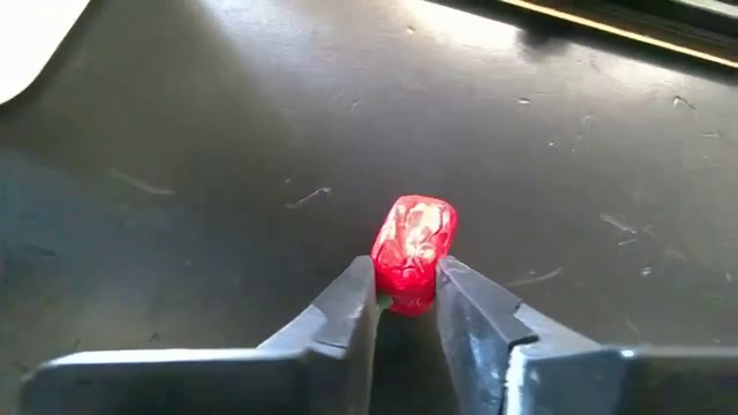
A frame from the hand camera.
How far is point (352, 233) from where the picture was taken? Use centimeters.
Around 13.2 centimeters.

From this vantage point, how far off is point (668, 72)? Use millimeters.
It's roughly 170 millimeters from the lens.

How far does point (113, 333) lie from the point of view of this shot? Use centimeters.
About 11.4 centimeters.

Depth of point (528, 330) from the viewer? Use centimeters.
It's about 6.4 centimeters away.

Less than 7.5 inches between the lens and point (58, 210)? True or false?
true

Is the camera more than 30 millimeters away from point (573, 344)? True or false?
true

